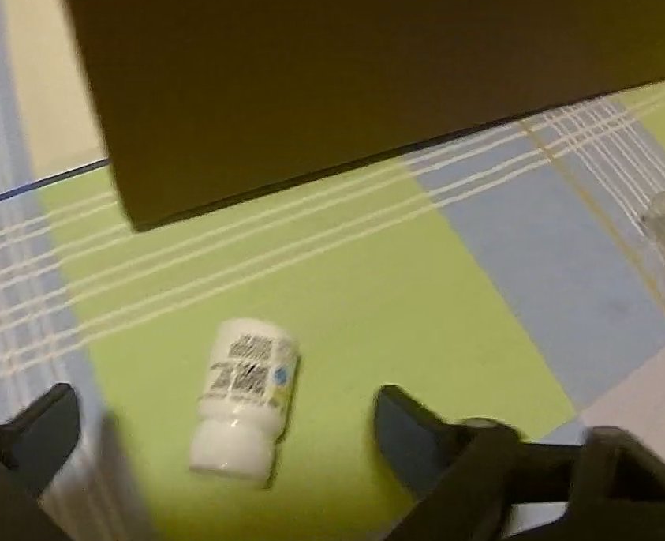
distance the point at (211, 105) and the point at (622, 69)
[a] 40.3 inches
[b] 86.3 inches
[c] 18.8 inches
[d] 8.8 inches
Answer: [d] 8.8 inches
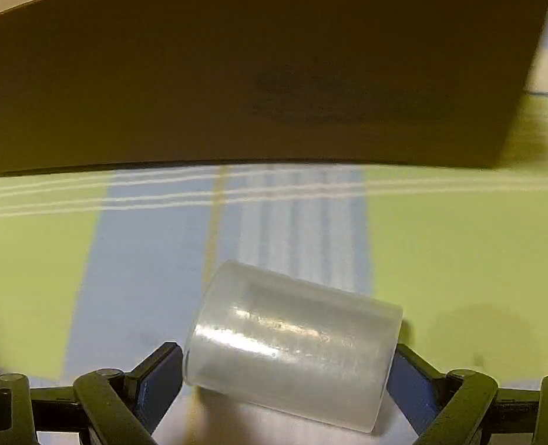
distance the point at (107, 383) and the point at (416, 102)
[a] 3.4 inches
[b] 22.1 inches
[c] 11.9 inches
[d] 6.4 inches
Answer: [d] 6.4 inches
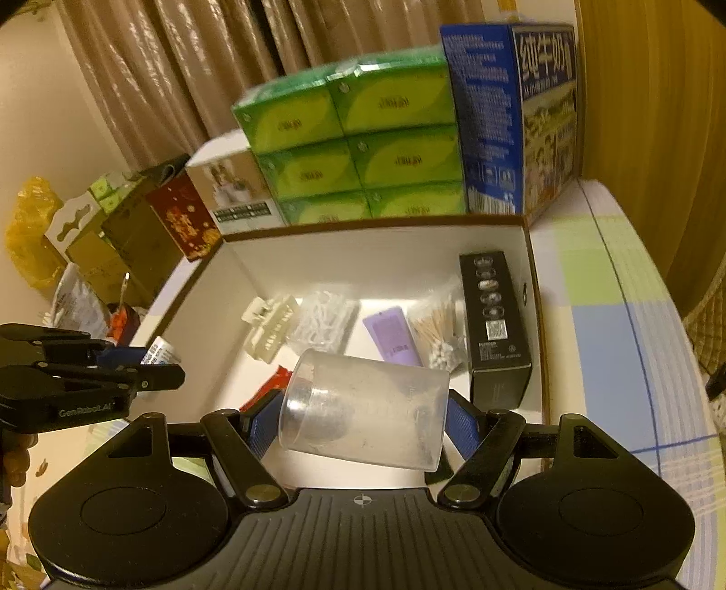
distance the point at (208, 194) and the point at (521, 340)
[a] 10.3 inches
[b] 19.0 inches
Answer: [b] 19.0 inches
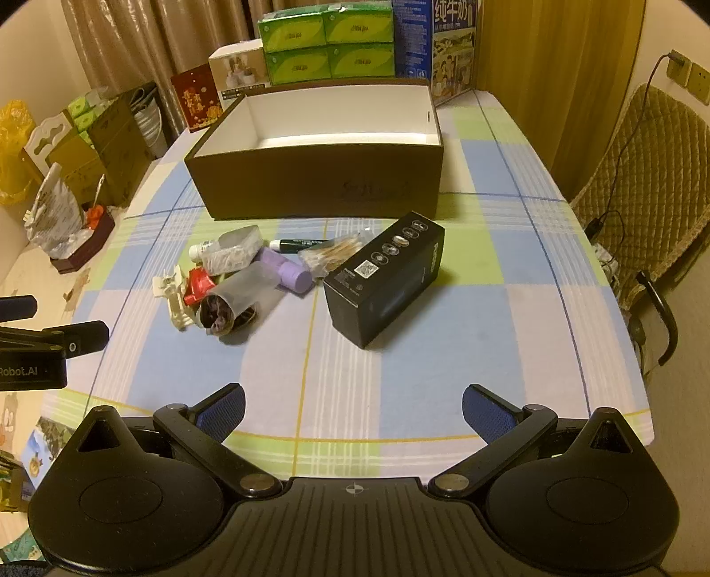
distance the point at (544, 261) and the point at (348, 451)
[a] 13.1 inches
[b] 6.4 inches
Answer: [a] 13.1 inches
